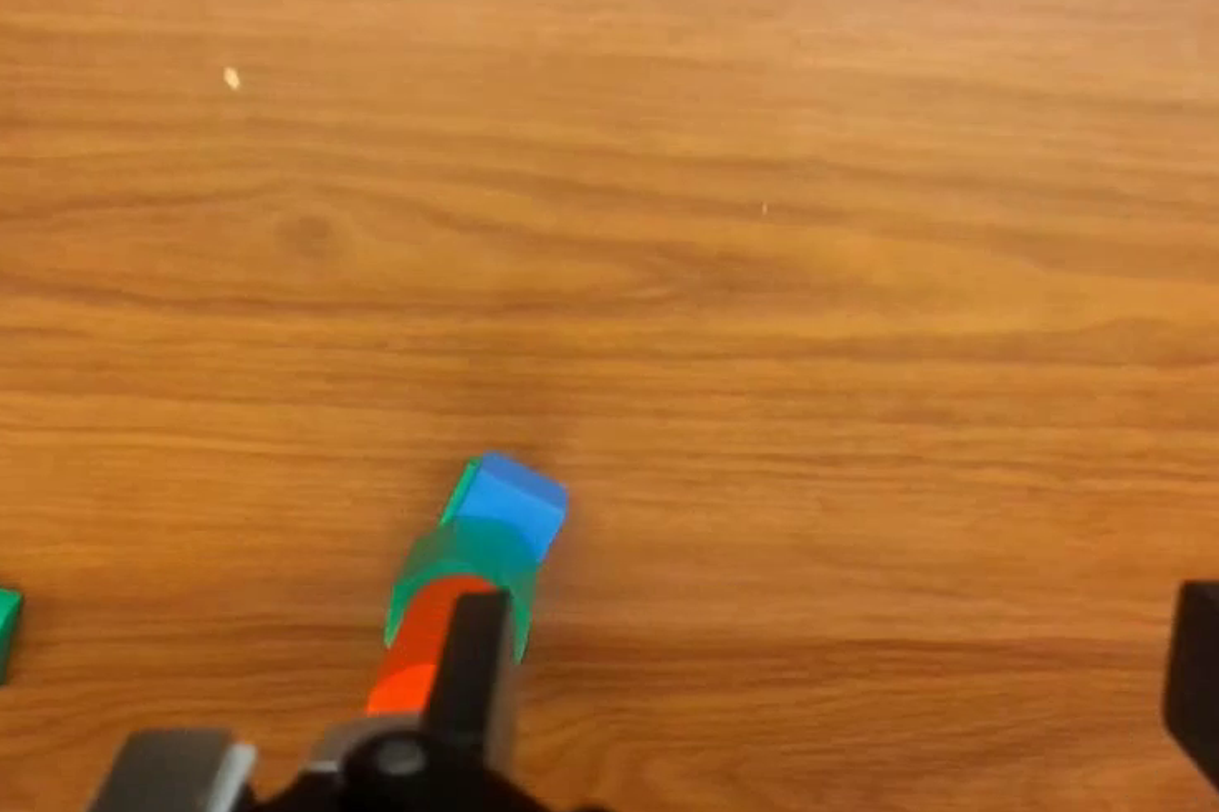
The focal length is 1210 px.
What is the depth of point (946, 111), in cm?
36.9
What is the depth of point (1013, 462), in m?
0.399
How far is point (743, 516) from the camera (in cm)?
40.3
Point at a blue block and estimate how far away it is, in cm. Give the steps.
Position in the image: (505, 495)
Opposite edges: (460, 482), (558, 531)
Size in the image = √((558 − 460)² + (531 − 482)²) = 110 px
Actual size ≈ 3.2 cm
Depth = focal length × actual size ÷ size in the image = 1210 × 3.2 ÷ 110 = 35.2 cm
